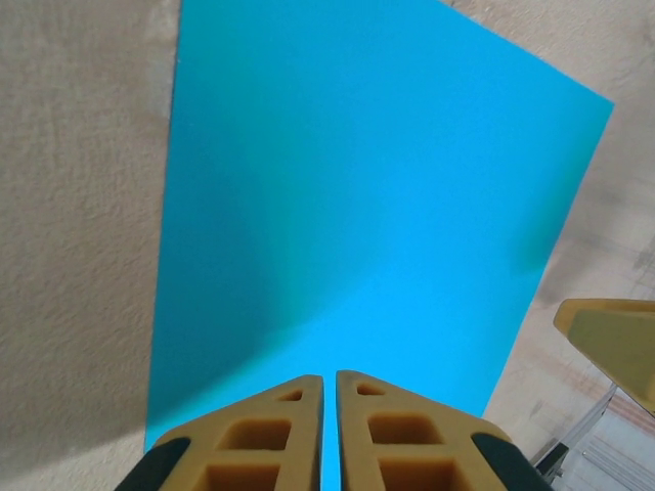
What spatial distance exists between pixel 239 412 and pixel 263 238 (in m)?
0.04

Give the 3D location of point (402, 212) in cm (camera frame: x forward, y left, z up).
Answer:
(11.4, -2.3, 0.9)

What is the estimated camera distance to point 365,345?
0.13 meters

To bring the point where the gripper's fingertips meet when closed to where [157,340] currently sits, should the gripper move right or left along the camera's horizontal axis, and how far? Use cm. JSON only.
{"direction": "left", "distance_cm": 3.4}

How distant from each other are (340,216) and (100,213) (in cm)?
5.3

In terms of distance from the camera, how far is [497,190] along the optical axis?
0.470ft

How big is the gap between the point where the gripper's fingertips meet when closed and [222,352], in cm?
2.6

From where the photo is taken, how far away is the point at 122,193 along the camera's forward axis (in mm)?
66

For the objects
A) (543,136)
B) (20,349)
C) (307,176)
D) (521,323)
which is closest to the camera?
(20,349)

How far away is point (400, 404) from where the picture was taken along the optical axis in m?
0.07

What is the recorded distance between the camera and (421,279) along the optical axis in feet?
0.44

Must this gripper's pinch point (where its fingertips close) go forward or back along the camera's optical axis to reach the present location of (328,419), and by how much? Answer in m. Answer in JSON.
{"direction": "forward", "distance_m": 0.039}

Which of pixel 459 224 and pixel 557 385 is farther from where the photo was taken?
pixel 557 385

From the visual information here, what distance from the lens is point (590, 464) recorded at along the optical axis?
0.65 metres

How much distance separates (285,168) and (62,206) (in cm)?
4.1

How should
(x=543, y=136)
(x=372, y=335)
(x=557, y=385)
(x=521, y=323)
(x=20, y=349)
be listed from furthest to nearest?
(x=557, y=385)
(x=521, y=323)
(x=543, y=136)
(x=372, y=335)
(x=20, y=349)

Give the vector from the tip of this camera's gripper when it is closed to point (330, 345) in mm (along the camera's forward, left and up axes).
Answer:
(23, -1, 4)

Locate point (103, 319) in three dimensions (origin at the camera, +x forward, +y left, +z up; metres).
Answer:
(0.072, 0.040, -0.014)

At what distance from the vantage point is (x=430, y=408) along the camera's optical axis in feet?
0.23

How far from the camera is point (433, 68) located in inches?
3.90

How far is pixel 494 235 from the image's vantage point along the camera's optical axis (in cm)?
15.5

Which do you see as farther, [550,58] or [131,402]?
[550,58]

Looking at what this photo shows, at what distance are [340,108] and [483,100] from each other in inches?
2.15

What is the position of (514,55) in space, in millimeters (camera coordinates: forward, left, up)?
(118, -57, 56)

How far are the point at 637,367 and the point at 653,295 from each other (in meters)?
0.43

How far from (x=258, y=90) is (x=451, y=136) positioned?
0.06m
